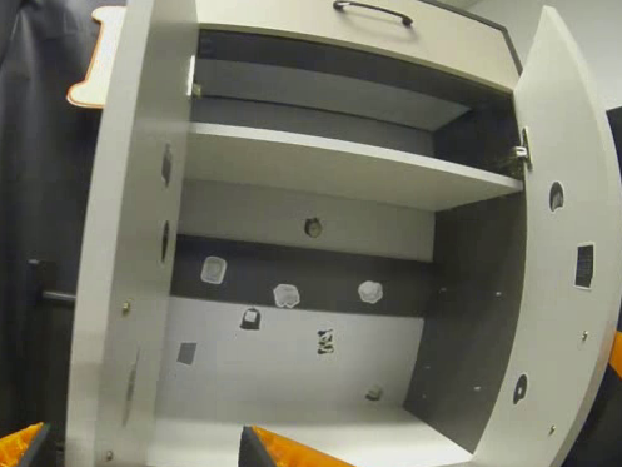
the spot at <333, 279> compared to the spot at <368, 170>, nearer	the spot at <368, 170>
camera range to the spot at <371, 344>	727 mm
more distant: the spot at <109, 63> or the spot at <99, 205>	the spot at <109, 63>
